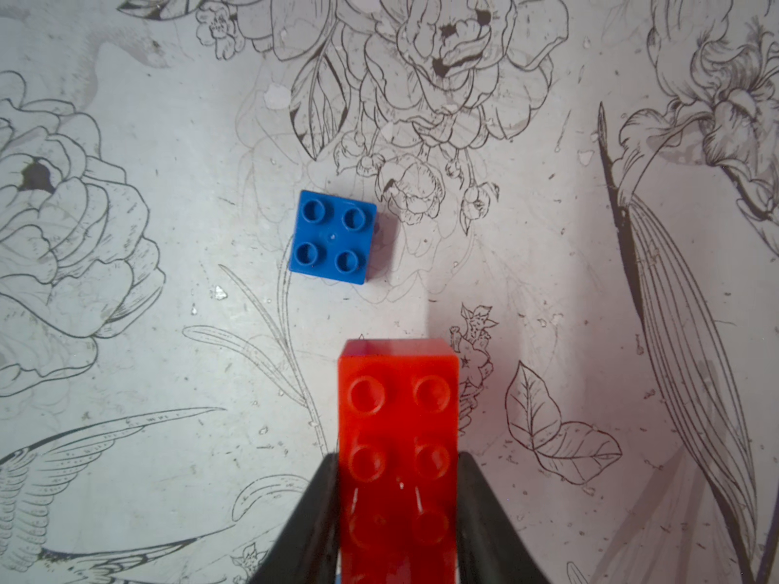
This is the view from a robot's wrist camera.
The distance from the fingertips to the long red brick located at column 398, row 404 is 2.7 centimeters.
